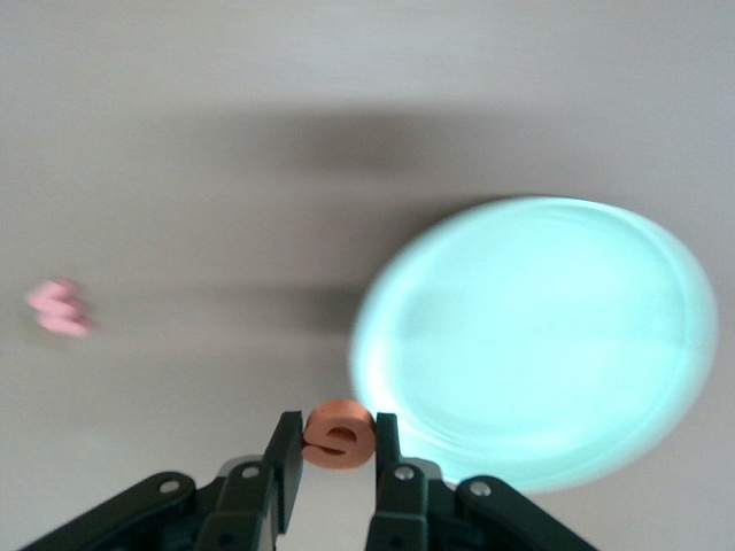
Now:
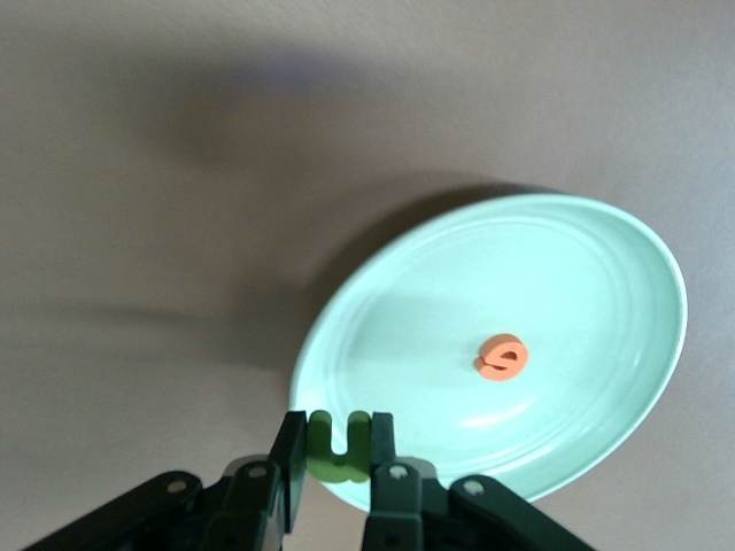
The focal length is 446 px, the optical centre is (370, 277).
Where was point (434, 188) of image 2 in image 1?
[439, 205]
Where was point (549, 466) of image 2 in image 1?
[611, 436]
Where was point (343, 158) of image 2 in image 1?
[364, 197]
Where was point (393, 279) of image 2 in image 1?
[421, 281]
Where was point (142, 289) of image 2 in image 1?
[246, 312]
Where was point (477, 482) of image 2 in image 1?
on the gripper
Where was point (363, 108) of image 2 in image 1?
[370, 158]
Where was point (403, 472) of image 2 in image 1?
on the gripper
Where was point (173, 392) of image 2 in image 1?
[278, 387]
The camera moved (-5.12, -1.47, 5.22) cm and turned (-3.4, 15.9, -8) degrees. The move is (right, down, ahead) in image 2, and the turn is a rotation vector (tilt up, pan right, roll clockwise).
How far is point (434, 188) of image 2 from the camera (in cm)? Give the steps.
In image 1: (439, 205)
Lens distortion: small
Corrected for the turn = (439, 205) rotated by (3.4, -15.9, 8) degrees = (326, 180)
Disparity in x = 326 - 434 = -108 px
Pixels from centre = 326 - 370 = -44 px
Depth = (focal length * move right - pixels from centre * move ahead) / disparity = (446 * (-5.12) - (-44) * 5.22) / (-108) = (-2283.52 - (-229.68)) / (-108) = -2053.84 / (-108) = 19.0 cm
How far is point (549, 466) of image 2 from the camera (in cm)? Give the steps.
In image 1: (611, 436)
Lens distortion: small
Corrected for the turn = (611, 436) rotated by (3.4, -15.9, 8) degrees = (447, 414)
Disparity in x = 447 - 549 = -102 px
Pixels from centre = 447 - 370 = 77 px
Depth = (focal length * move right - pixels from centre * move ahead) / disparity = (446 * (-5.12) - 77 * 5.22) / (-102) = (-2283.52 - 401.94) / (-102) = -2685.46 / (-102) = 26.3 cm
